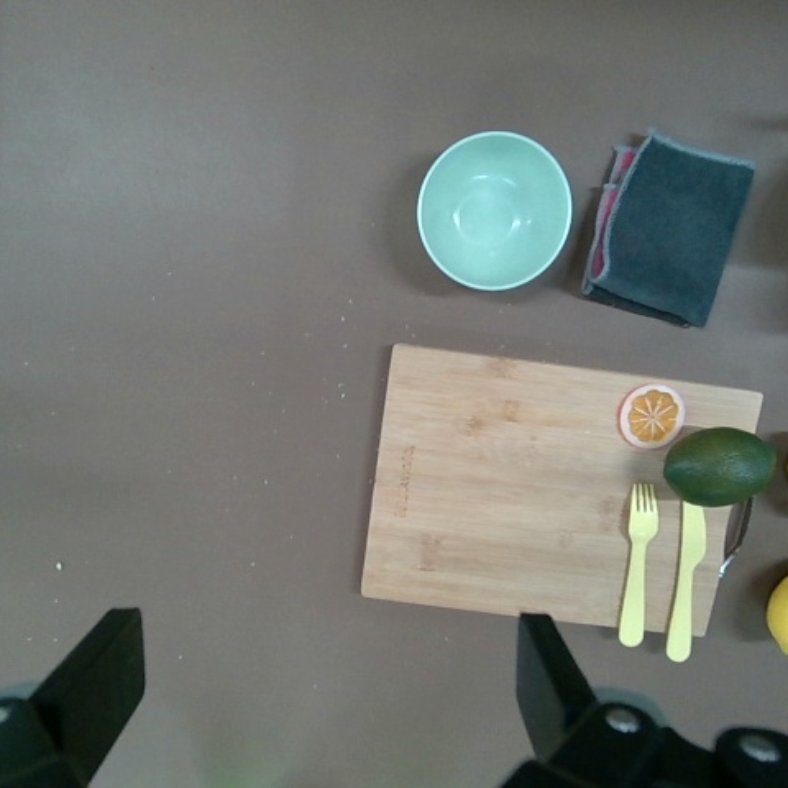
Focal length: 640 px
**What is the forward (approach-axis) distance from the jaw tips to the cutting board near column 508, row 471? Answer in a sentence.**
Measured along the approach axis, the fingertips are short of the cutting board near column 508, row 471 by 15.8 inches.

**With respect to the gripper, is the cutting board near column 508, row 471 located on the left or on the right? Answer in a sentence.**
To grasp the cutting board near column 508, row 471, the jaws have to slide right.

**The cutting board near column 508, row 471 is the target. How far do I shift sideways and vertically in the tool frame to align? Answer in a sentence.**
In the gripper frame, pointing the fingers straight at the cutting board near column 508, row 471 calls for a shift of 5.1 inches right and 2.1 inches down.

